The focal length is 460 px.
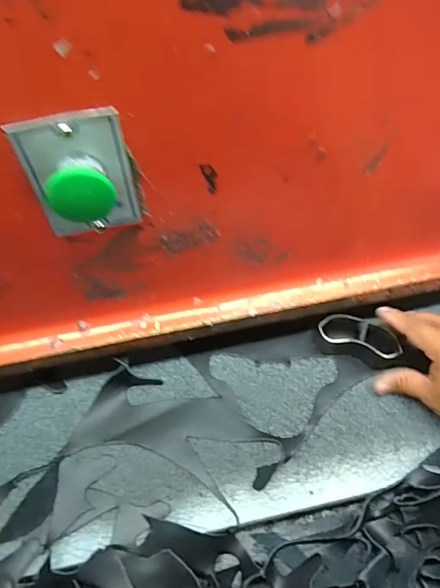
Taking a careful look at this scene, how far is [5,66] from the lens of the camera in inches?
8.79

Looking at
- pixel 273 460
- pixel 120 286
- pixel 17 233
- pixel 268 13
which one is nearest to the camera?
pixel 268 13

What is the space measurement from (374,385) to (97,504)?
0.28 m

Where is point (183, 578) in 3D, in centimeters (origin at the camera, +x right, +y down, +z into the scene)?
(-3.0, 24.0, 38.4)

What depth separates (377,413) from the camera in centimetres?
45.2

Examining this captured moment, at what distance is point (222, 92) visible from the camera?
0.871 ft

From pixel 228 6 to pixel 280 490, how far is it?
0.37m

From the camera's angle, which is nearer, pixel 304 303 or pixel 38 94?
pixel 38 94

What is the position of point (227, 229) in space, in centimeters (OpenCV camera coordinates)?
(0.6, -5.1, 36.0)

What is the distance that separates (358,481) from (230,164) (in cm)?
30.5

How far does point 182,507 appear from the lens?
407mm

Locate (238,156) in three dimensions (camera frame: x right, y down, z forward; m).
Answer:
(0.012, -0.091, 0.306)

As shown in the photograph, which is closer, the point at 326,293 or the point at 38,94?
the point at 38,94

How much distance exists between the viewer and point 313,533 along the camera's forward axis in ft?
1.39

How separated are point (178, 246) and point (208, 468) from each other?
0.690ft

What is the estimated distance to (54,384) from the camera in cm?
46.9

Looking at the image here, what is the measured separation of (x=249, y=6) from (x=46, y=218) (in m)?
0.18

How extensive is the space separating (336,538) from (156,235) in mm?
308

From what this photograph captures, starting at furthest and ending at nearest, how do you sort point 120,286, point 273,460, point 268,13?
point 273,460
point 120,286
point 268,13

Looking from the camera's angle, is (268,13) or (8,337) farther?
(8,337)

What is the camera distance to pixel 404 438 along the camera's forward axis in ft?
1.44

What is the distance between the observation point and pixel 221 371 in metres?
0.48

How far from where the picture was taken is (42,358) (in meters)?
0.41
